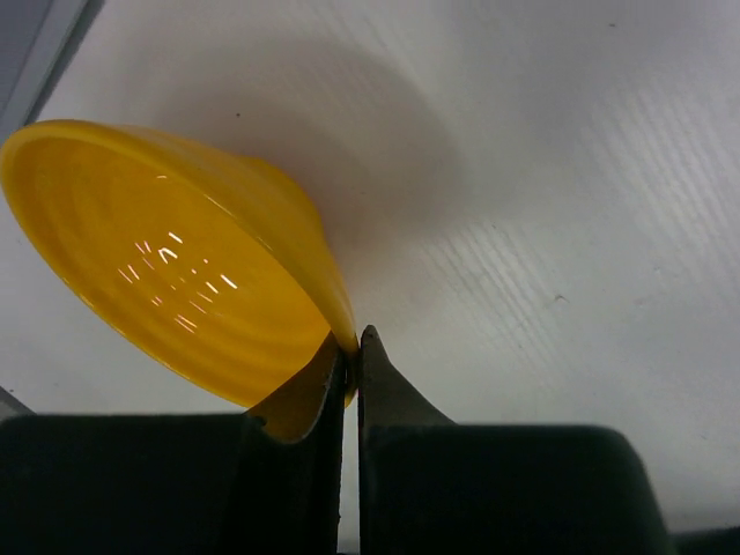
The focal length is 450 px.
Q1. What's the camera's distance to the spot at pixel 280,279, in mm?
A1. ~177 mm

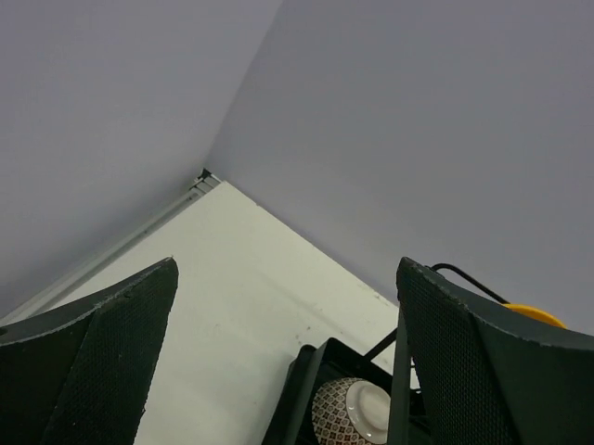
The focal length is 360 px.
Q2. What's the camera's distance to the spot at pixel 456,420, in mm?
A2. ~90 mm

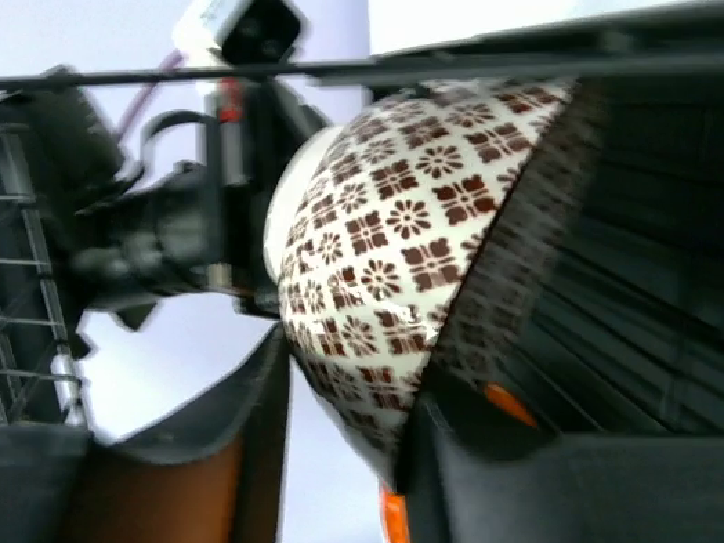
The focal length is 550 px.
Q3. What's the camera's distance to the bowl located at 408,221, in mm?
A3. ~98 mm

